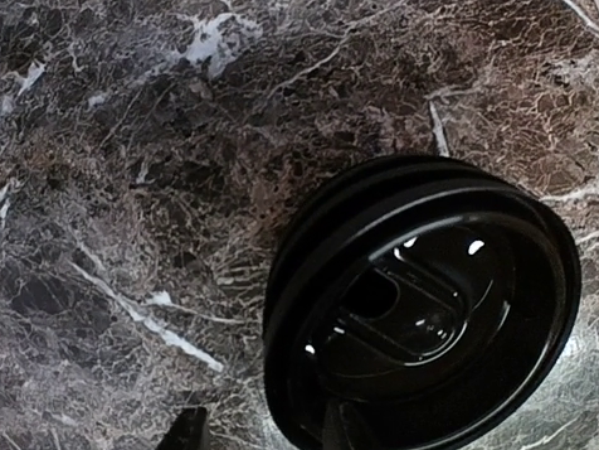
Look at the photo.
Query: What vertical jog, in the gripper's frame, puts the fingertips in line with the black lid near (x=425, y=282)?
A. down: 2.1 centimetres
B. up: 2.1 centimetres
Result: B. up: 2.1 centimetres
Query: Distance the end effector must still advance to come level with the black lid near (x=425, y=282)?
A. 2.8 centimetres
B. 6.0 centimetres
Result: A. 2.8 centimetres
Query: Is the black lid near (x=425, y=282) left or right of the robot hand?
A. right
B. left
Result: A. right
